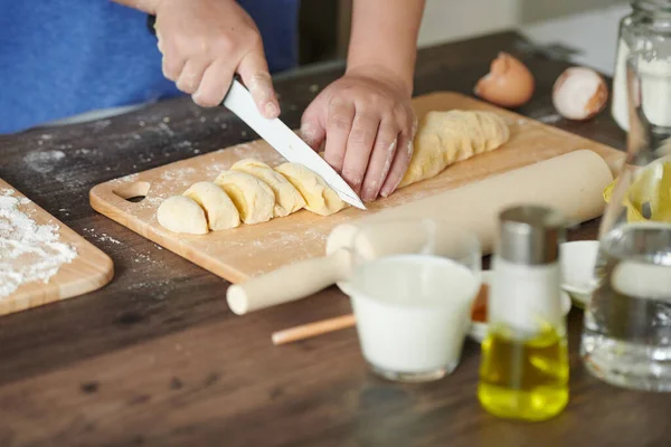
Prompt: Is the knife at (281, 138) nearer the camera than the olive oil bottle at (525, 321), or is it the reverse? Answer in a sentence.
Response: When the knife at (281, 138) and the olive oil bottle at (525, 321) are compared by distance to the camera, the closer is the olive oil bottle.

Prompt: Which is the more distant of the wooden rolling pin at (452, 207) and the metal bottle cap at (530, 235)? Answer in a sentence.
Response: Comparing how far the wooden rolling pin at (452, 207) and the metal bottle cap at (530, 235) are from the camera, the farther is the wooden rolling pin.

Prompt: Distance of the dough at (453, 141) from the lens, in centimetres? No need to be exact. Answer in a sentence.
Response: Relative to the camera, the dough at (453, 141) sits at a depth of 168 cm.

